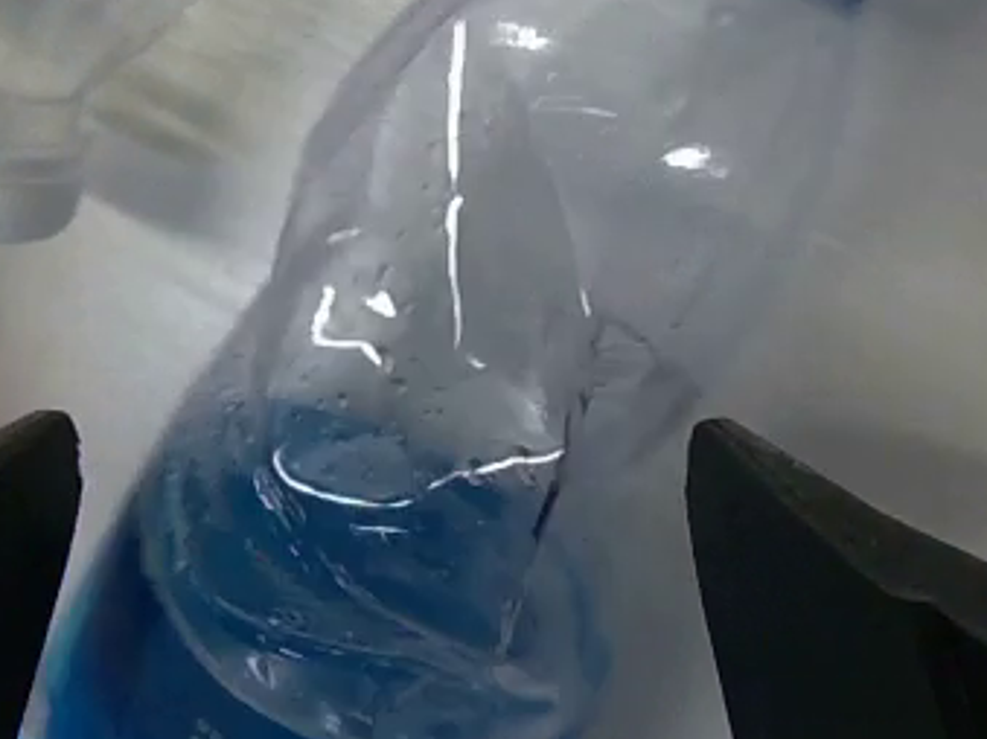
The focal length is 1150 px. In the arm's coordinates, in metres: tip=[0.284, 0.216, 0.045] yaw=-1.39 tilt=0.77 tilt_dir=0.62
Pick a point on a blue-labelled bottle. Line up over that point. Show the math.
Blue-labelled bottle: pixel (327, 667)
Where the gripper would land: (377, 443)
Offset right in the picture ≈ 0.003 m
Offset up in the picture ≈ -0.022 m
Picture right, in the arm's axes = (cos(yaw), sin(yaw)) = (cos(-1.39), sin(-1.39)) = (0.180, -0.984)
Picture up, in the arm's axes = (-sin(yaw), cos(yaw)) = (0.984, 0.180)
Move = offset right · picture right + offset up · picture up = 0.003 · (0.180, -0.984) + (-0.022) · (0.984, 0.180) = (-0.021, -0.007) m
Goal = tip + move = (0.284, 0.216) + (-0.021, -0.007) = (0.263, 0.209) m
Distance to move = √((-0.021)² + (-0.007)²) = 0.022 m
Lined up before moving (within 0.02 m)? 0.022 ≥ 0.02, so no
